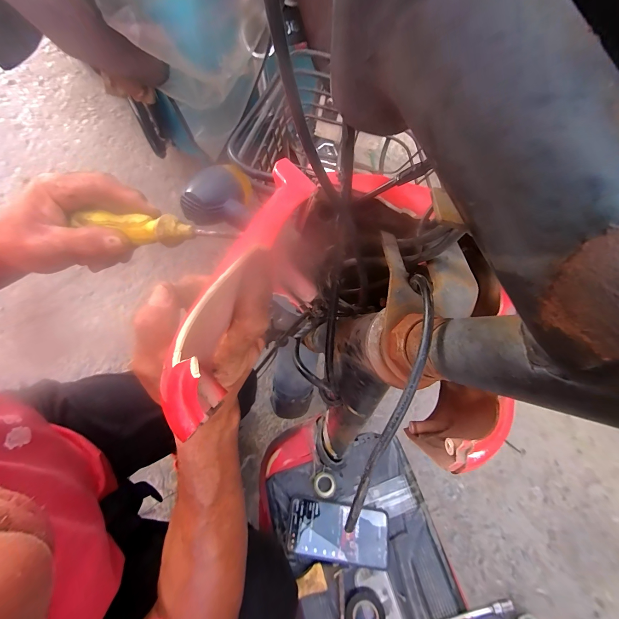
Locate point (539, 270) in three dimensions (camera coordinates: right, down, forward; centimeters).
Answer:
(4.2, -0.7, 5.4)

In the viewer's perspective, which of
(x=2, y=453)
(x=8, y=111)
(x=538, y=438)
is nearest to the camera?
(x=2, y=453)

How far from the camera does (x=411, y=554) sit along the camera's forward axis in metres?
0.49

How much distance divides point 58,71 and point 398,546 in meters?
2.51

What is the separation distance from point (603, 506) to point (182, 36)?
5.214 feet

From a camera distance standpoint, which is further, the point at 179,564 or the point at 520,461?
the point at 520,461

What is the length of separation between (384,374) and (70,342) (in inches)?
45.13

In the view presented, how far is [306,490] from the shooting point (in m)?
0.51

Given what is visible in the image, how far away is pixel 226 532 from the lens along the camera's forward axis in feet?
0.88

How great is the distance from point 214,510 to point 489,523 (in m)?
0.94

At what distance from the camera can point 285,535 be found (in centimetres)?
48.5

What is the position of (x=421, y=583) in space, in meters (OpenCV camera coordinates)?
(0.180, 0.442, 0.483)

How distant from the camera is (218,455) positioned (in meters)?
0.25

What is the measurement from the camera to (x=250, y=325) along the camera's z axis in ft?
0.58

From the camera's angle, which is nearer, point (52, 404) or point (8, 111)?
point (52, 404)

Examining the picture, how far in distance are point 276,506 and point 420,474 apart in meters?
0.56

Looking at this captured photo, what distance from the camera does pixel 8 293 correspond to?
99.0 centimetres

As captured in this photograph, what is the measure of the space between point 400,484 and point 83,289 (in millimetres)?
1163

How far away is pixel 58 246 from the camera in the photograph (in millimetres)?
235

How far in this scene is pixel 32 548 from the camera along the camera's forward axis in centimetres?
22.2

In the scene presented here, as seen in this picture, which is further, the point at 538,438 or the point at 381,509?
the point at 538,438

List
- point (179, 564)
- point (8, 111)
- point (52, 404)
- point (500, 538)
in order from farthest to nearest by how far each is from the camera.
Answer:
point (8, 111) > point (500, 538) > point (52, 404) > point (179, 564)

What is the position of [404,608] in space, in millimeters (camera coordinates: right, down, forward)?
(151, 475, 475)
